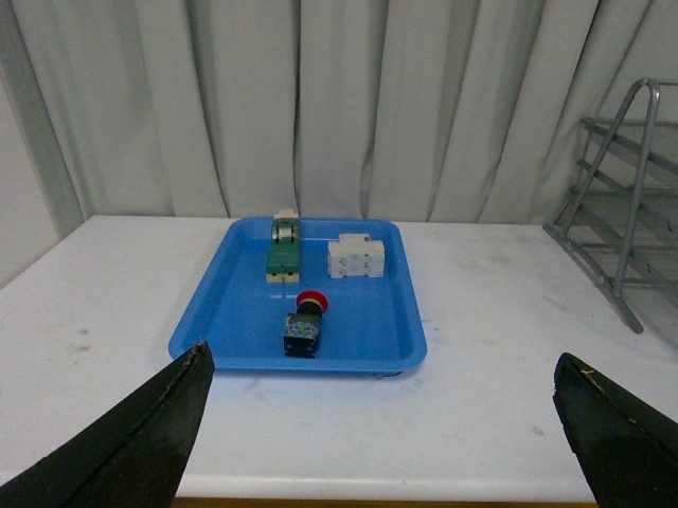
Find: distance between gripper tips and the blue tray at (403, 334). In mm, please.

About 391mm

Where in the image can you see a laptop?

No laptop in view

